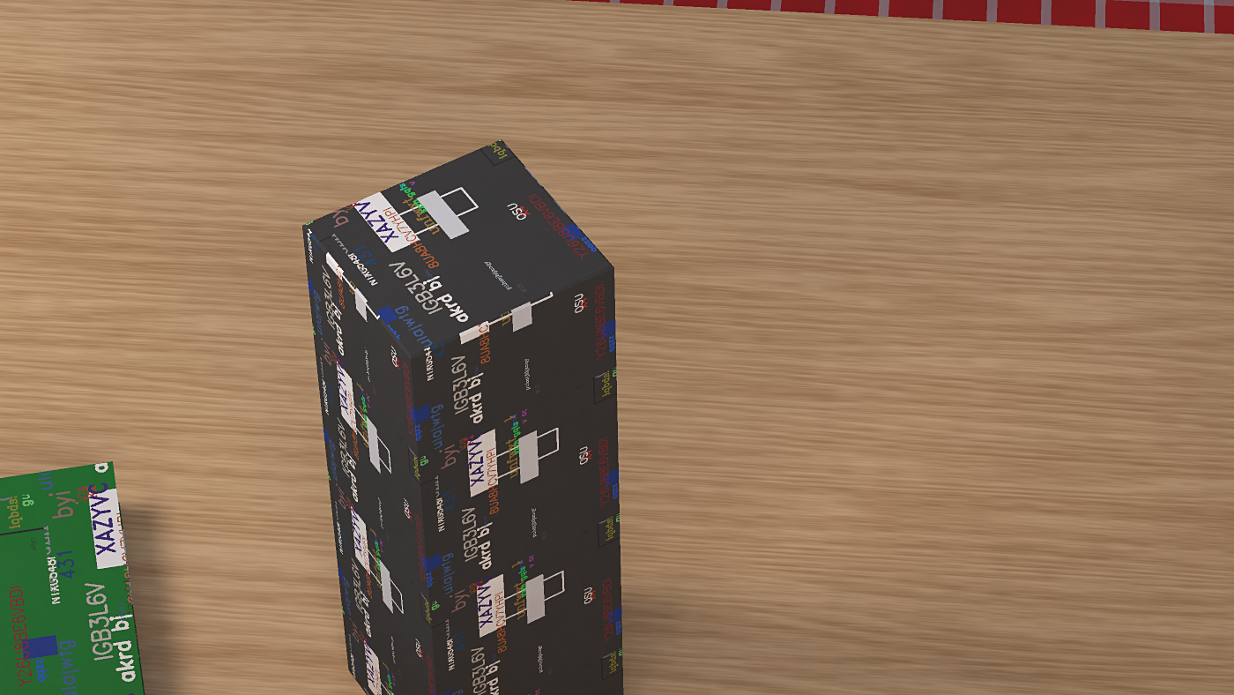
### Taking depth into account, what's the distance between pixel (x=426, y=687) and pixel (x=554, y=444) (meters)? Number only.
0.1

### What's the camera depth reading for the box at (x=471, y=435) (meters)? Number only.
1.2

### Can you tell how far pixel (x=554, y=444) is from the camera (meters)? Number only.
1.2

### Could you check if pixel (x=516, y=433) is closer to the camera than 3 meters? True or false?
true

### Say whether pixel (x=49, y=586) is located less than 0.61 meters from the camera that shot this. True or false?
false

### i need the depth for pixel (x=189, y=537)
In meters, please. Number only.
1.4

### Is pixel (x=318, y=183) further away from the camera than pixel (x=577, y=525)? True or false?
true

